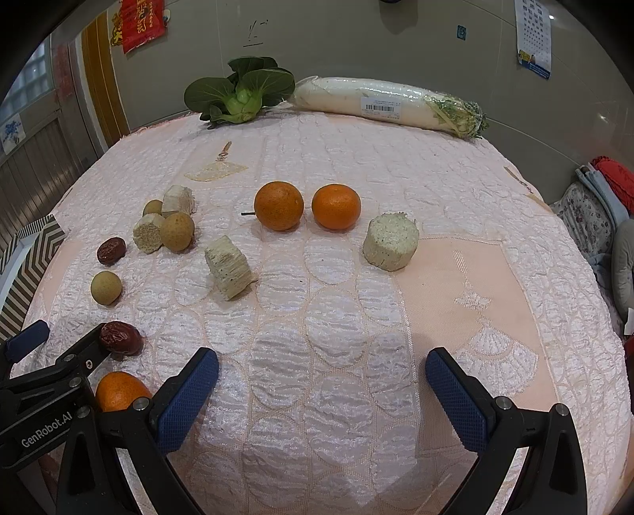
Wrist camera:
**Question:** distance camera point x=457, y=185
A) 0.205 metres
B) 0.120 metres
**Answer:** A)

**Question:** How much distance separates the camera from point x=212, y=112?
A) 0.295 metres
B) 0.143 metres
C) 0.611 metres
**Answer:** A)

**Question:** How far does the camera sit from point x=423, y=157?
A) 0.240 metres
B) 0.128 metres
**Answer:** A)

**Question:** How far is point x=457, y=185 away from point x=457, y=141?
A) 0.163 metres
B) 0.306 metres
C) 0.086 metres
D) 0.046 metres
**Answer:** A)

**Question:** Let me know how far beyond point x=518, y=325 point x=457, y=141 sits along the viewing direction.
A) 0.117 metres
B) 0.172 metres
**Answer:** B)

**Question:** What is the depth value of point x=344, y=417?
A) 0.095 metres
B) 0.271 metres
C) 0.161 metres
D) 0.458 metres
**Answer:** A)

